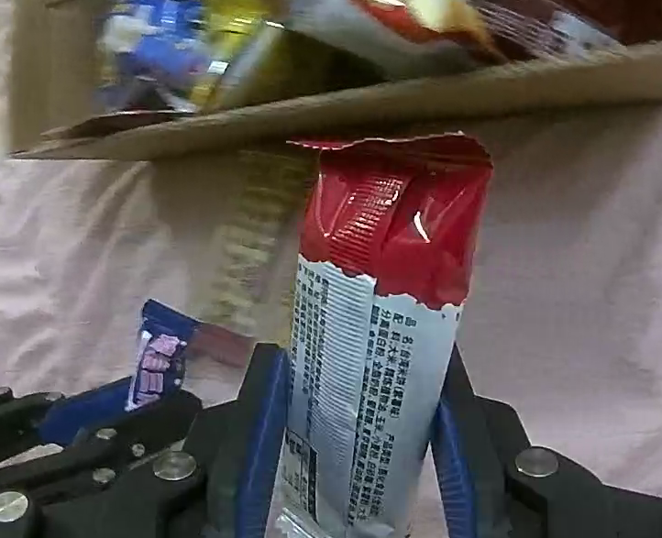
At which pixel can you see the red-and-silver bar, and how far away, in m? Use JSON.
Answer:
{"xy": [379, 312], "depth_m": 0.100}

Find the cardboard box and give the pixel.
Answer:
(379, 111)

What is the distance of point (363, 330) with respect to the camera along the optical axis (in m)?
0.103

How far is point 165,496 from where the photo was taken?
0.074 m

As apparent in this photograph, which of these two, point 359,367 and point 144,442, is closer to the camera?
point 359,367

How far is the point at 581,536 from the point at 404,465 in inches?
1.92

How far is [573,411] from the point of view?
0.168 m

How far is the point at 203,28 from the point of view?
9.10 inches

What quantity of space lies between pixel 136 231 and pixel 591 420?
0.781 feet

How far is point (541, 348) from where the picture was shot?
0.587 feet

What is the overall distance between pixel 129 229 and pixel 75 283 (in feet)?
0.167

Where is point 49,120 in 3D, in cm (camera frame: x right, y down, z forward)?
(-14.1, -7.0, 24.9)

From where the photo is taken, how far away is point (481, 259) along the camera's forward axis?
198 millimetres

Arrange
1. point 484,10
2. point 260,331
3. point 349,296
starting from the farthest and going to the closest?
1. point 260,331
2. point 484,10
3. point 349,296

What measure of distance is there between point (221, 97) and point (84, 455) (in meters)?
0.128

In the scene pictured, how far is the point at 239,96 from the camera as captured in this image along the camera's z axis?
19.4 cm

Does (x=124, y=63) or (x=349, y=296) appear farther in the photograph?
(x=124, y=63)

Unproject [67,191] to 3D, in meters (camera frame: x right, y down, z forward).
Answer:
(-0.170, -0.047, 0.335)

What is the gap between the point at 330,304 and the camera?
107 mm
